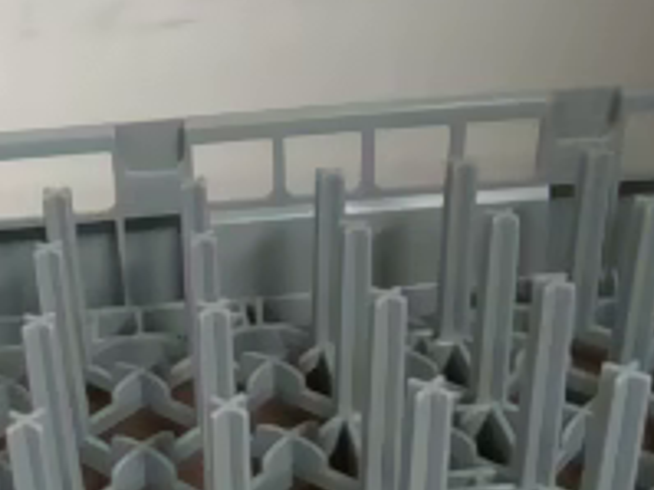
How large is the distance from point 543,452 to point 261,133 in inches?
7.66

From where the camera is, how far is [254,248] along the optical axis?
0.51 m

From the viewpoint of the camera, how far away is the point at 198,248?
44.3 centimetres

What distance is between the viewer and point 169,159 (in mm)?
482

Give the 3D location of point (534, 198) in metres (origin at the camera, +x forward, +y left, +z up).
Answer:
(0.527, -0.095, 0.020)

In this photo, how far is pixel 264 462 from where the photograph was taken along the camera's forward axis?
379mm

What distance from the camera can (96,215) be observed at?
48.1 cm

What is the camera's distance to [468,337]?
48.9 cm

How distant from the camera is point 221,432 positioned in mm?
269

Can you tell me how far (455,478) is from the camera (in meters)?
0.38

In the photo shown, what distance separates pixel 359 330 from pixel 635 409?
0.14 m

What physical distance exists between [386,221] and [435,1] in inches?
7.01

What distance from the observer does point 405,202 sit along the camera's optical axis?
520 millimetres

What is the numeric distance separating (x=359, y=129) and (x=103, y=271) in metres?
0.14

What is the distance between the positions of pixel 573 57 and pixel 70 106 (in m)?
0.30

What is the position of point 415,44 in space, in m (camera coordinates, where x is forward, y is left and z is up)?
(0.640, -0.048, 0.114)

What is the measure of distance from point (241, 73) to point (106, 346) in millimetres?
220

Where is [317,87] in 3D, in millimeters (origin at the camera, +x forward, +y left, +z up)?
(634, 8, 90)
